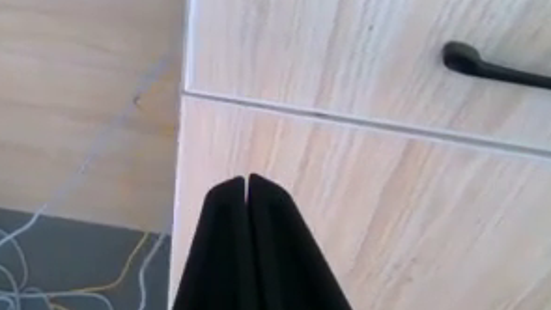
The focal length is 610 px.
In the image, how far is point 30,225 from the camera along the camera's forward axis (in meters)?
1.25

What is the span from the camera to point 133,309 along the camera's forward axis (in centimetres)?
115.7

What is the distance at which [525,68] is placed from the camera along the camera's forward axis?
39.4cm

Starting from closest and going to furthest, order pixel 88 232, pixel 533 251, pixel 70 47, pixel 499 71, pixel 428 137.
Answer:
pixel 499 71, pixel 428 137, pixel 533 251, pixel 70 47, pixel 88 232

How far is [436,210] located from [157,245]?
87.5 cm

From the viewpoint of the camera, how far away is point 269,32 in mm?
391

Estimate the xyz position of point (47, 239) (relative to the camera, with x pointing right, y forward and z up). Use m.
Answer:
(-0.465, 1.232, -0.176)

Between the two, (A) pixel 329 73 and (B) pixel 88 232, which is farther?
(B) pixel 88 232

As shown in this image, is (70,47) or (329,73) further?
(70,47)

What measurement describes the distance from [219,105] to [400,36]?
0.12 meters

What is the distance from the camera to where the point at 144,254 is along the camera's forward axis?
48.98 inches

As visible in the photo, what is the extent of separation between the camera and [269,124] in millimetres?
436

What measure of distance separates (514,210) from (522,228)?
0.074ft

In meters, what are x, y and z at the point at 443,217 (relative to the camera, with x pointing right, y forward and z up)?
(0.128, 0.485, -0.050)

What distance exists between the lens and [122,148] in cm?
112.8

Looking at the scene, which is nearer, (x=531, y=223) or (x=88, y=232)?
(x=531, y=223)

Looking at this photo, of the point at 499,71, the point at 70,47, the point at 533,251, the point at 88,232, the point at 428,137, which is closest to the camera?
the point at 499,71

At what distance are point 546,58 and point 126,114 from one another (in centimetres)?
79.8

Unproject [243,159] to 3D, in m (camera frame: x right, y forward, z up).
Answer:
(-0.022, 0.461, -0.005)

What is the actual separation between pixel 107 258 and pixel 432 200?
2.932ft

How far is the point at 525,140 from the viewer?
429 mm

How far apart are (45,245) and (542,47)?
107.2cm

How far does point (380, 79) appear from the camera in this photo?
0.41 meters
